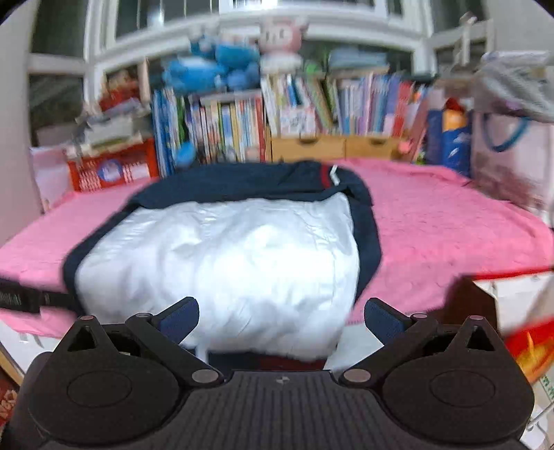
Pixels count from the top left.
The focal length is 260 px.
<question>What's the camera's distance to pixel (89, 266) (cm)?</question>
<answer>around 25.3 centimeters</answer>
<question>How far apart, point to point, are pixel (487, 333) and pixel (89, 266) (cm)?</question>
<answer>around 36.5 centimeters</answer>
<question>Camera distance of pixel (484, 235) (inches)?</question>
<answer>around 12.2 inches</answer>
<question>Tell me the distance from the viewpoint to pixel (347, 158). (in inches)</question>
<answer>around 31.7 inches</answer>
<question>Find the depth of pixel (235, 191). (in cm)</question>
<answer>around 45.3 centimeters</answer>
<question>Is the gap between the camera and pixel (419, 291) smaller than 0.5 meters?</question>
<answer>yes</answer>
